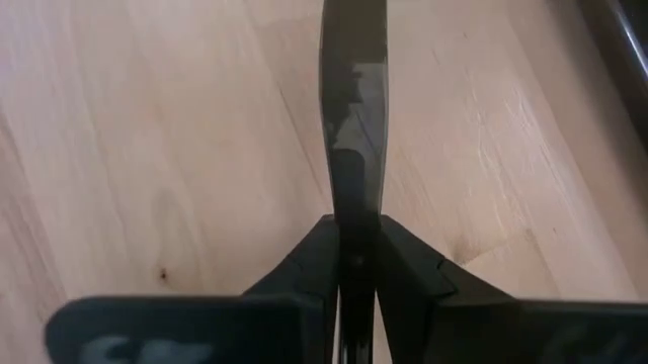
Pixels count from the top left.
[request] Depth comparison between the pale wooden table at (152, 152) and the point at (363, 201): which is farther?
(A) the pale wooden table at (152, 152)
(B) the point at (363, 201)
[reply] (A)
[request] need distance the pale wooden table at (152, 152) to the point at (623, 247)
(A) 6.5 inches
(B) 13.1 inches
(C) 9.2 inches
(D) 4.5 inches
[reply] (C)
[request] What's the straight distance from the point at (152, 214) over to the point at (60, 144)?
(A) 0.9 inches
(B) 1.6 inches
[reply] (B)
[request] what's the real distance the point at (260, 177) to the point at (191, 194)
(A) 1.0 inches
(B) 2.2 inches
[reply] (A)
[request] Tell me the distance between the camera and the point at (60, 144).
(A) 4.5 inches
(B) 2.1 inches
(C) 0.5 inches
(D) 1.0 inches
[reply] (A)
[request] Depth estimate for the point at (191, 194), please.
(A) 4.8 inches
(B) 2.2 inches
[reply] (A)
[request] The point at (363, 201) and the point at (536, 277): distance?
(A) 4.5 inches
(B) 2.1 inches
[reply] (A)
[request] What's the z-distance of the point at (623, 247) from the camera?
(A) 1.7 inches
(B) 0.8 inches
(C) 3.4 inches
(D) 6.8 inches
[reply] (D)
